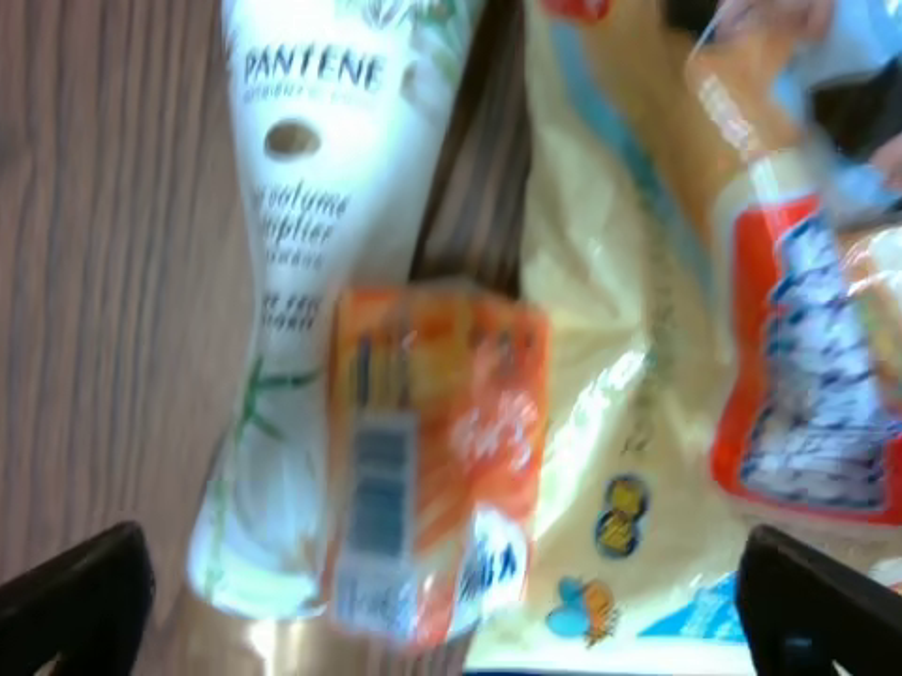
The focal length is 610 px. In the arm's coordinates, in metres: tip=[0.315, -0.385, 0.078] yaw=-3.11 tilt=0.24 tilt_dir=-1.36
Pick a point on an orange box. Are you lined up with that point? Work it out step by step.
Orange box: pixel (476, 451)
Going straight down, the gripper lands at: (448, 478)
Gap right in the image ≈ 0.005 m
Gap up in the image ≈ 0.002 m
Image right, in the arm's axes = (cos(yaw), sin(yaw)) = (cos(-3.11), sin(-3.11)) = (-1.000, -0.032)
Image up, in the arm's axes = (-sin(yaw), cos(yaw)) = (0.032, -1.000)
Move = gap right × image right + gap up × image up = 0.005 × (-1.000, -0.032) + 0.002 × (0.032, -1.000) = (-0.005, -0.002) m
Target = tip + move = (0.315, -0.385) + (-0.005, -0.002) = (0.310, -0.387) m
Length of the move = √((-0.005)² + (-0.002)²) = 0.005 m
Lined up (within 0.02 m)? 0.005 < 0.02, so yes
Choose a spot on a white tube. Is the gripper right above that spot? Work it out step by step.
White tube: pixel (307, 226)
Going straight down, the gripper lands at: (448, 478)
Gap right in the image ≈ -0.030 m
Gap up in the image ≈ 0.050 m
Image right, in the arm's axes = (cos(yaw), sin(yaw)) = (cos(-3.11), sin(-3.11)) = (-1.000, -0.032)
Image up, in the arm's axes = (-sin(yaw), cos(yaw)) = (0.032, -1.000)
Move = gap right × image right + gap up × image up = -0.030 × (-1.000, -0.032) + 0.050 × (0.032, -1.000) = (0.032, -0.049) m
Target = tip + move = (0.315, -0.385) + (0.032, -0.049) = (0.347, -0.434) m
Length of the move = √(0.032² + (-0.049)²) = 0.059 m
Lined up (within 0.02 m)? 0.059 ≥ 0.02, so no
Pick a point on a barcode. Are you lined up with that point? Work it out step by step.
Barcode: pixel (382, 460)
Going straight down, the gripper lands at: (448, 478)
Gap right in the image ≈ -0.014 m
Gap up in the image ≈ 0.004 m
Image right, in the arm's axes = (cos(yaw), sin(yaw)) = (cos(-3.11), sin(-3.11)) = (-1.000, -0.032)
Image up, in the arm's axes = (-sin(yaw), cos(yaw)) = (0.032, -1.000)
Move = gap right × image right + gap up × image up = -0.014 × (-1.000, -0.032) + 0.004 × (0.032, -1.000) = (0.014, -0.004) m
Target = tip + move = (0.315, -0.385) + (0.014, -0.004) = (0.329, -0.389) m
Length of the move = √(0.014² + (-0.004)²) = 0.015 m
Lined up (within 0.02 m)? 0.015 < 0.02, so yes
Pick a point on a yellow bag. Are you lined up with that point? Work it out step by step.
Yellow bag: pixel (673, 378)
Going straight down, the gripper lands at: (448, 478)
Gap right in the image ≈ 0.054 m
Gap up in the image ≈ 0.013 m
Image right, in the arm's axes = (cos(yaw), sin(yaw)) = (cos(-3.11), sin(-3.11)) = (-1.000, -0.032)
Image up, in the arm's axes = (-sin(yaw), cos(yaw)) = (0.032, -1.000)
Move = gap right × image right + gap up × image up = 0.054 × (-1.000, -0.032) + 0.013 × (0.032, -1.000) = (-0.054, -0.015) m
Target = tip + move = (0.315, -0.385) + (-0.054, -0.015) = (0.261, -0.400) m
Length of the move = √((-0.054)² + (-0.015)²) = 0.056 m
Lined up (within 0.02 m)? 0.056 ≥ 0.02, so no
